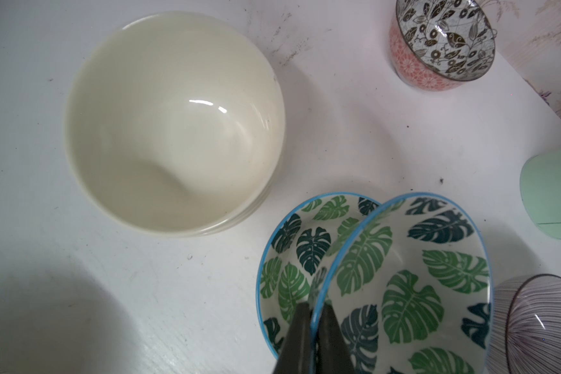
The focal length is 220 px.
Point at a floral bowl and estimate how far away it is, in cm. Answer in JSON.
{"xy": [441, 33], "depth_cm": 26.9}
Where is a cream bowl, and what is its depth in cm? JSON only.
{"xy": [175, 124], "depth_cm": 16.7}
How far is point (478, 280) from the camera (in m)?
0.122
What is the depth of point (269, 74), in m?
0.132
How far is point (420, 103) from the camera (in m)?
0.269
